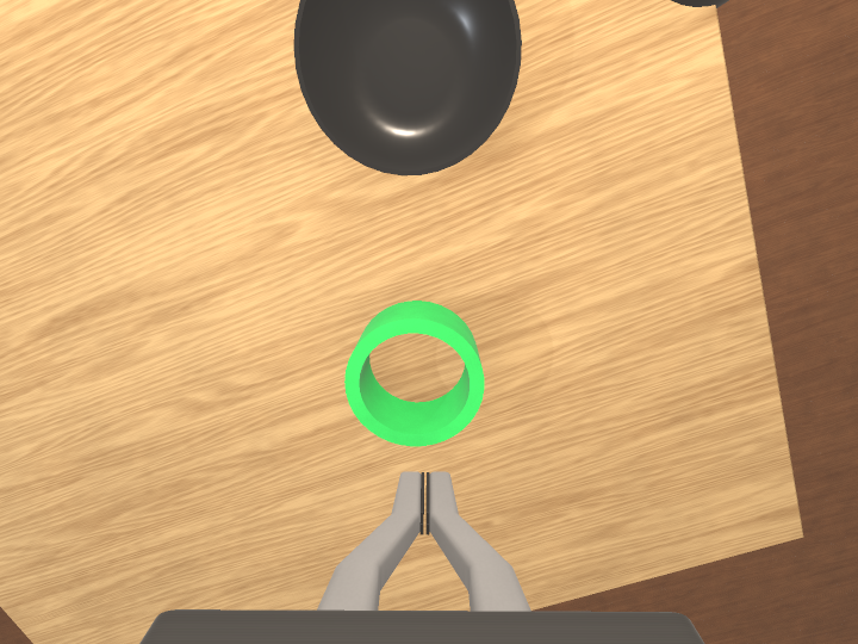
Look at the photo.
In which lateral direction, left or right, does the roll of tape seen at [403, 413] sit relative to the gripper?

Left.

Are you pointing at the point at [462, 297] closely enough that the miss is under 3 cm? (Y/N)

N.

Is the bowl seen at [408, 76] at a distance of less than 10 cm from the tips of the gripper fingers? (Y/N)

N.

